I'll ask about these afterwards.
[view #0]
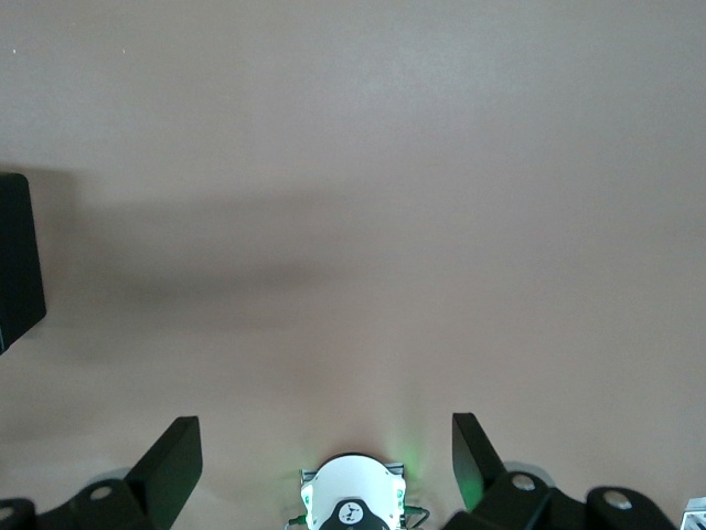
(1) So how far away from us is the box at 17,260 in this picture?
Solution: 0.571 metres
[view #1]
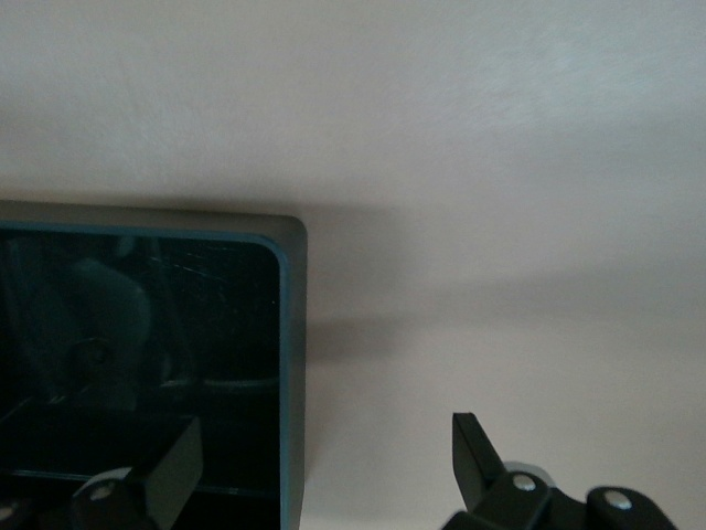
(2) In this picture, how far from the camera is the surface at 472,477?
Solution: 0.123 metres
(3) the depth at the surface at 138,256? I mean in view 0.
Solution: 0.633 metres
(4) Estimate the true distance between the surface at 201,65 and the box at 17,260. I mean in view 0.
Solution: 0.361 metres
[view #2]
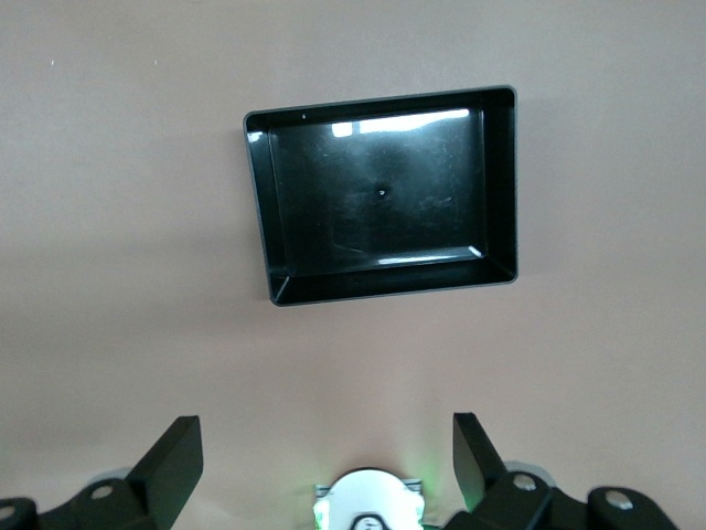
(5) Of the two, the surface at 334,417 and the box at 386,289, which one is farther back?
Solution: the surface at 334,417
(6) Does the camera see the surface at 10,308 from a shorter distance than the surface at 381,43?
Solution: no
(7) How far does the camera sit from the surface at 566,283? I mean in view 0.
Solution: 0.654 metres
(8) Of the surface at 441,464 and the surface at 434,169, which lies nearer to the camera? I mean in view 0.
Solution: the surface at 434,169
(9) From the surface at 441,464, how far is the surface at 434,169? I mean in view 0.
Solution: 0.519 metres
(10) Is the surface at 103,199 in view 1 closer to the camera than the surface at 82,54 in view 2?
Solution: yes
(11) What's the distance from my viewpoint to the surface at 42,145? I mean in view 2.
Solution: 0.593 metres
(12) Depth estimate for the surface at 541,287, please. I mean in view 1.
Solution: 0.267 metres
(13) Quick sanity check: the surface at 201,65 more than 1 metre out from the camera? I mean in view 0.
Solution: no
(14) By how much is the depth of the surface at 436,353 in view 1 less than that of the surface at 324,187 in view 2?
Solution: 0.328 metres
